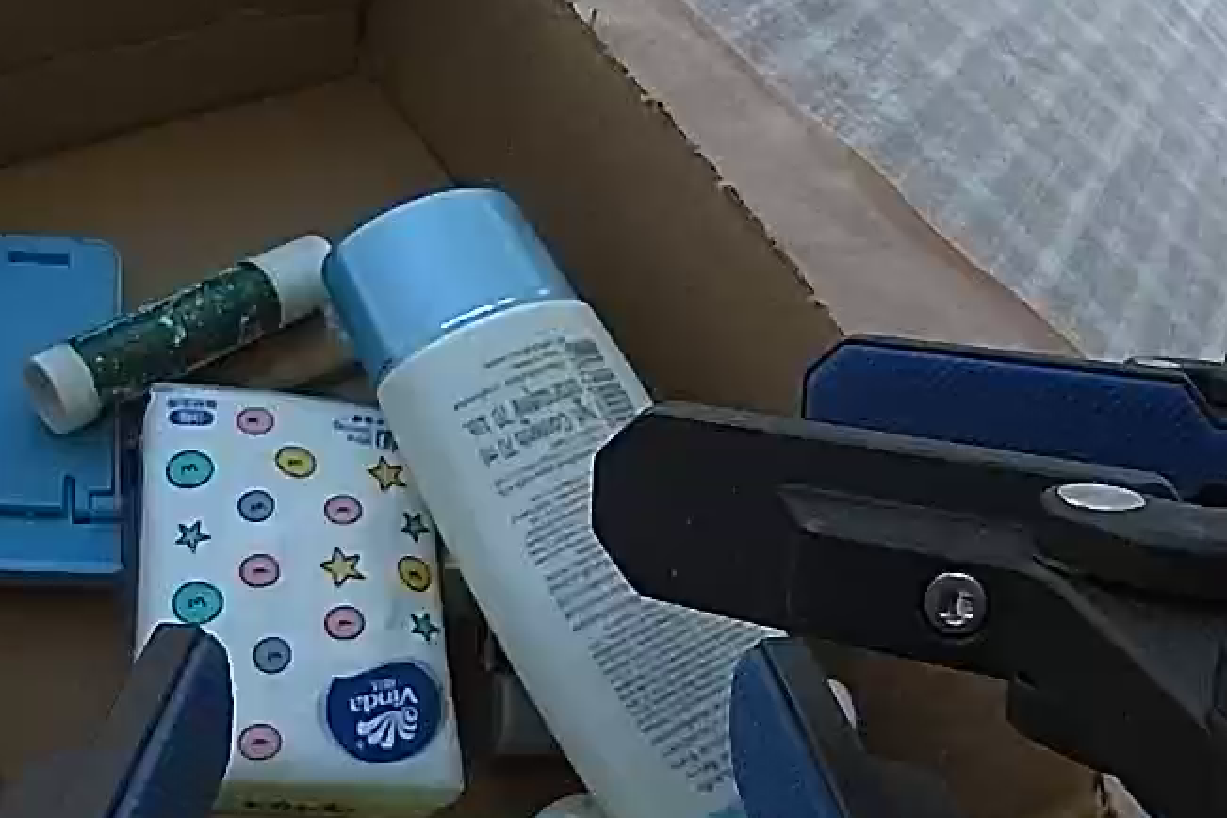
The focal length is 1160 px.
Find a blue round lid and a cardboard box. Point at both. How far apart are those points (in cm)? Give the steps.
Blue round lid: pixel (458, 257), depth ≈ 21.0 cm
Cardboard box: pixel (208, 68), depth ≈ 26.6 cm
Gap in the image plane ≈ 7.9 cm
Depth gap = 26.6 - 21.0 = 5.6 cm
Distance = √(gap in the image plane² + depth gap²) = √(7.9² + 5.6²) = 9.7 cm
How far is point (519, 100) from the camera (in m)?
0.264
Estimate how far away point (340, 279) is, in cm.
21.5
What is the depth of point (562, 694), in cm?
18.0
